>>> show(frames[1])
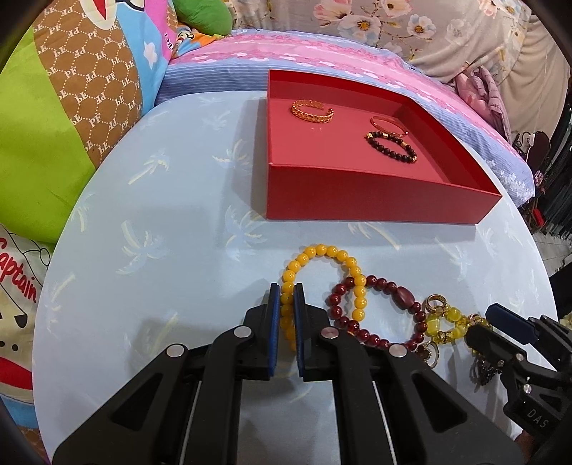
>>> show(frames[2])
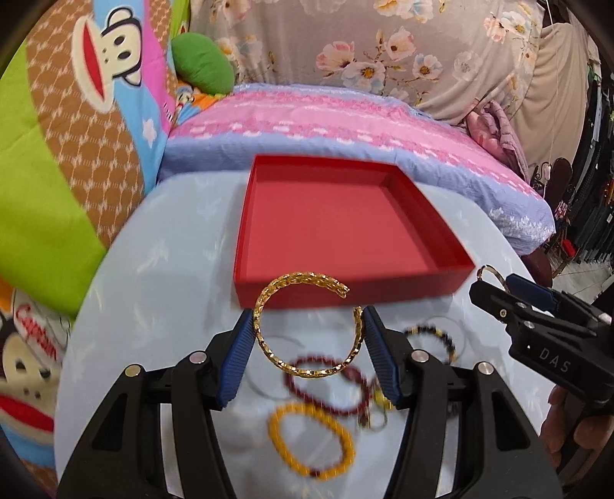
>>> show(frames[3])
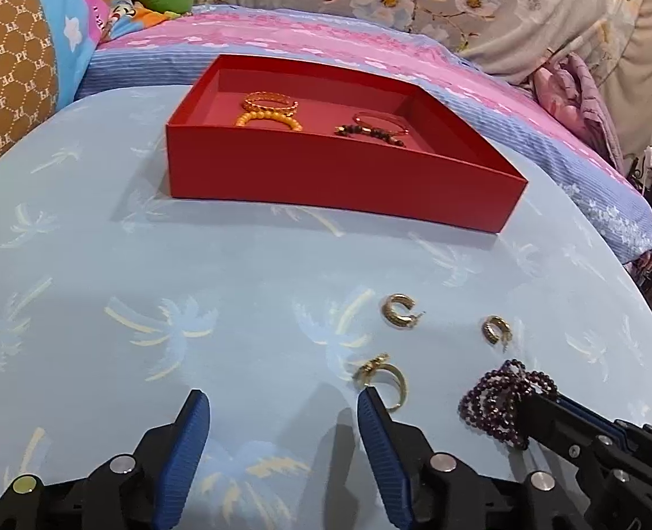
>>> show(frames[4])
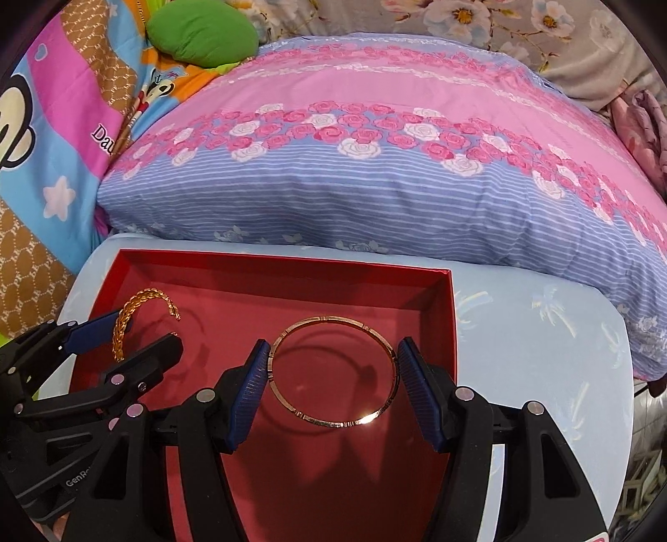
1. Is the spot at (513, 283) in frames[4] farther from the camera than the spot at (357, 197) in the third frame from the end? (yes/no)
No
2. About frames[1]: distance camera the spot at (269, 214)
15.1 centimeters
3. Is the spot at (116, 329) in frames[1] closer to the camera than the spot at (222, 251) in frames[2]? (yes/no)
Yes
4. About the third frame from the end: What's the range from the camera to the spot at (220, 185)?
35.7 centimeters
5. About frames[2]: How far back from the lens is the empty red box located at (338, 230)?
30.1 centimeters
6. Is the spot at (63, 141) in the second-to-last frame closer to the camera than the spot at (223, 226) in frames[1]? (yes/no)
No
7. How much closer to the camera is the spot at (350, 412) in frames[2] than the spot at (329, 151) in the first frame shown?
6.7 centimeters
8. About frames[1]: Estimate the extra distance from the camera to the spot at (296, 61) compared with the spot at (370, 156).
12.5 centimeters
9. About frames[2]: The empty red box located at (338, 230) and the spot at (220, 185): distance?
20.6 centimeters
